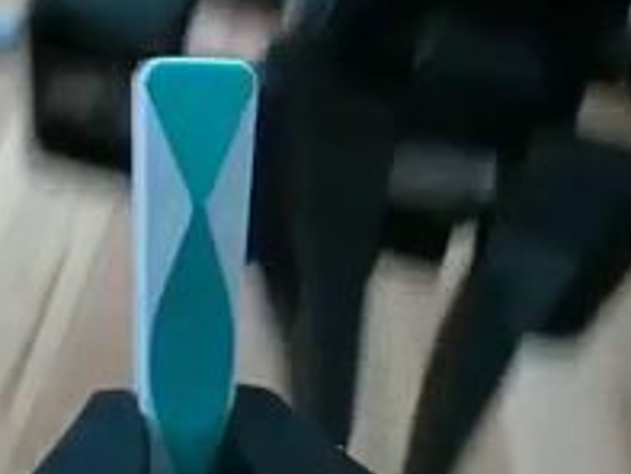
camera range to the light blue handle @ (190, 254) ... 4 in
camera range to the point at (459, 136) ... 9 in
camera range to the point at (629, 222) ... 9 in
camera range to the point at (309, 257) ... 8 in
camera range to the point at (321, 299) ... 7 in
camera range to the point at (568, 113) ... 9 in
